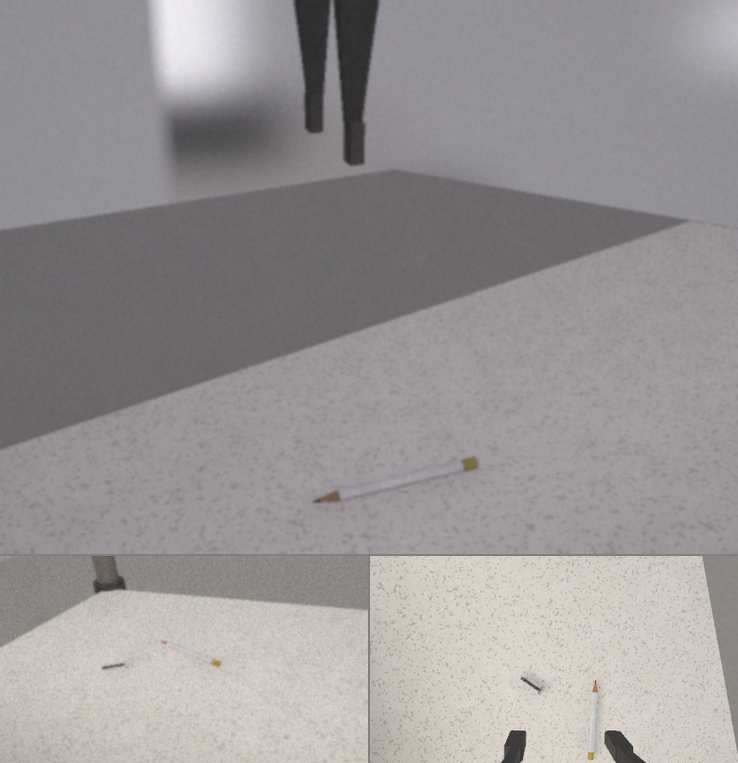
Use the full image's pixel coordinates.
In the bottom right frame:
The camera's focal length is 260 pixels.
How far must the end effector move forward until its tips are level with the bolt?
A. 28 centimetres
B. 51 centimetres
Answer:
A
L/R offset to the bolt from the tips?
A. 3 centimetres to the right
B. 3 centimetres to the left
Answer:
B
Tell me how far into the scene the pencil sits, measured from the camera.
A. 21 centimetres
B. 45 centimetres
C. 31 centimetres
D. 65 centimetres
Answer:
B
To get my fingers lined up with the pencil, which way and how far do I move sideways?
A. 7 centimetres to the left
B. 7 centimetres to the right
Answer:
B
